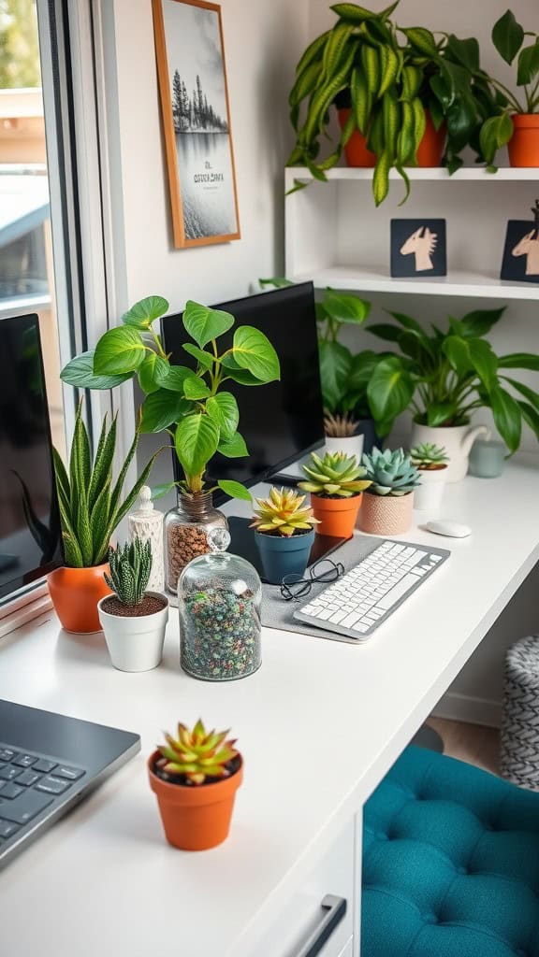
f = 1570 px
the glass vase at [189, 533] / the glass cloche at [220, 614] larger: The glass cloche.
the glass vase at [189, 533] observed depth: 2.2 m.
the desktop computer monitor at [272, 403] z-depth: 2.5 m.
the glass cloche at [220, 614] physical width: 0.1 m.
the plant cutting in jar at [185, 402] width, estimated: 0.3 m.
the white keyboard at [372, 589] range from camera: 2.2 m.
